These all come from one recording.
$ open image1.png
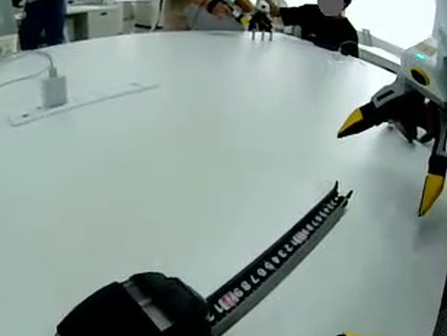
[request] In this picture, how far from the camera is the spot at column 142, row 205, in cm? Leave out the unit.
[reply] 29.9
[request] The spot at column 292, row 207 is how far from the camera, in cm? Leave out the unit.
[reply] 33.8
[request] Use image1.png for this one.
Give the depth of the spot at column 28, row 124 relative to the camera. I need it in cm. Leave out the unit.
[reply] 41.5
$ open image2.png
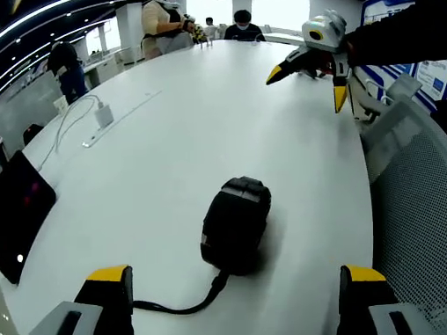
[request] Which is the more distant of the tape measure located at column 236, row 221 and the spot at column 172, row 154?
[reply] spot at column 172, row 154
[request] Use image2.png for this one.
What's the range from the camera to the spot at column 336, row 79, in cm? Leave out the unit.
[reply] 25.1
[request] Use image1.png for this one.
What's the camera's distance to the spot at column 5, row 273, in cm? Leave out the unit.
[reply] 19.5
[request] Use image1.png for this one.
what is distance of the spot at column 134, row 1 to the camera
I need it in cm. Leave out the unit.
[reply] 505.0
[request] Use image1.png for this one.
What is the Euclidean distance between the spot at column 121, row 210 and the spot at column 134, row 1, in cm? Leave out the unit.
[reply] 591.3
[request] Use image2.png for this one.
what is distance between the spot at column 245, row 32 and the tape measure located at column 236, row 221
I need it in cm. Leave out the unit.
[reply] 198.7
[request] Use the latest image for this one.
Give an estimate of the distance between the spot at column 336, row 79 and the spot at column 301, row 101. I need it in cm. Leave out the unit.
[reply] 21.0
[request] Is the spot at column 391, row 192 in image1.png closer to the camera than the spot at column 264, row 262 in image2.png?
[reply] nope
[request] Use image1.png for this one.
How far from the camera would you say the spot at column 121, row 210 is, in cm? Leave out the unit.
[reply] 28.9
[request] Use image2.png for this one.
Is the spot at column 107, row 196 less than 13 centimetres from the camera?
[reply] nope
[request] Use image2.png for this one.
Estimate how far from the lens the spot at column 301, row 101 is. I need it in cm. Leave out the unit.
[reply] 45.8
